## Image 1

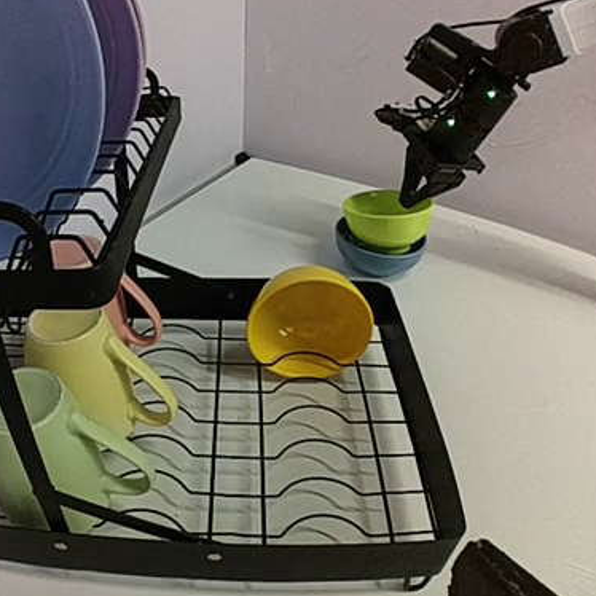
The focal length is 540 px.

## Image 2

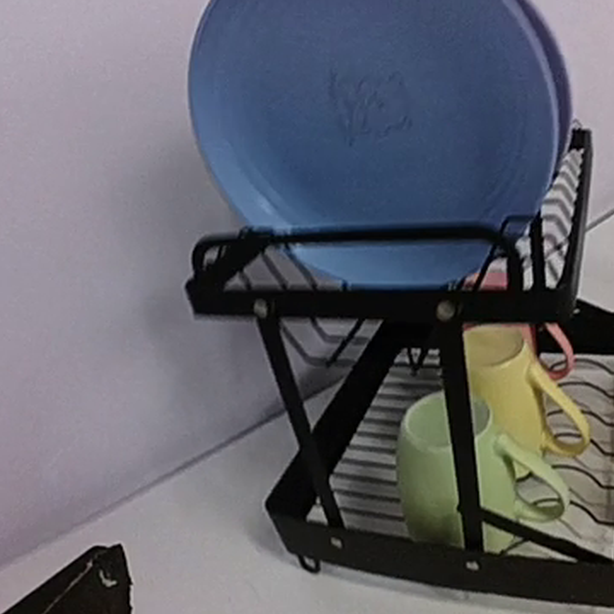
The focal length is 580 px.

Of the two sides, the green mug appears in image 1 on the left.
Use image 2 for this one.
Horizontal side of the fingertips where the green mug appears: right
